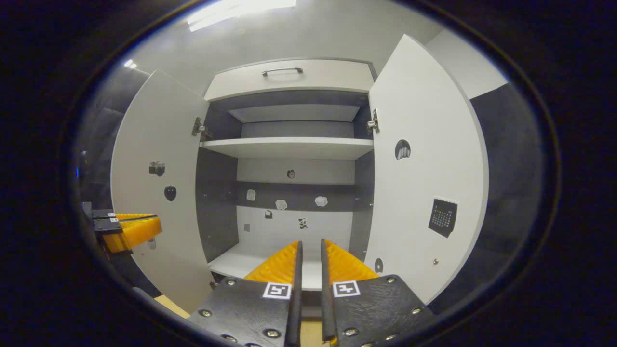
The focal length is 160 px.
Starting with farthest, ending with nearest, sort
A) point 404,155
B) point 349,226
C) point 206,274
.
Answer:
point 349,226
point 206,274
point 404,155

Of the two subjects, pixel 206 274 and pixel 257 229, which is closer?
pixel 206 274

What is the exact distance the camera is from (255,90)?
354 millimetres

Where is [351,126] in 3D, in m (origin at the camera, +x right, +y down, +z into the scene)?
(0.176, -0.243, 0.609)

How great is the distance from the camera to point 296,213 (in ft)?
1.966

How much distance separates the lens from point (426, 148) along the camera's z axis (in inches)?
5.80

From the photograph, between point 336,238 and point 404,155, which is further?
point 336,238

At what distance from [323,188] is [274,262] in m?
0.508

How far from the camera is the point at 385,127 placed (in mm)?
264

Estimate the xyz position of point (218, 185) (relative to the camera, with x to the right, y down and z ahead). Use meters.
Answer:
(-0.331, 0.035, 0.491)

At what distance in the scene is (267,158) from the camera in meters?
0.612

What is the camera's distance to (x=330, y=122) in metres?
0.614

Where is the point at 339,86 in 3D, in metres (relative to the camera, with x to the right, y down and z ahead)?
(0.078, -0.277, 0.341)

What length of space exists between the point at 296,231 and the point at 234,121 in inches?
22.84

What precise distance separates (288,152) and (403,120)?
35.0 centimetres

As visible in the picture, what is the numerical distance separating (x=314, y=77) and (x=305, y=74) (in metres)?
0.026

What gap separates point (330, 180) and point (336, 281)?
531mm

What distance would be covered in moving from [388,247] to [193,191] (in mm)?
502

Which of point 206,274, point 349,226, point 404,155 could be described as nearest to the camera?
point 404,155

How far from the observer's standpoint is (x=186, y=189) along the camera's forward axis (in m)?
0.321

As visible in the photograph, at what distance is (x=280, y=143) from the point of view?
375 mm

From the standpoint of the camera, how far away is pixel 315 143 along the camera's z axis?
362mm

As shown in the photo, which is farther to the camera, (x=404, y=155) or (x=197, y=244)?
(x=197, y=244)
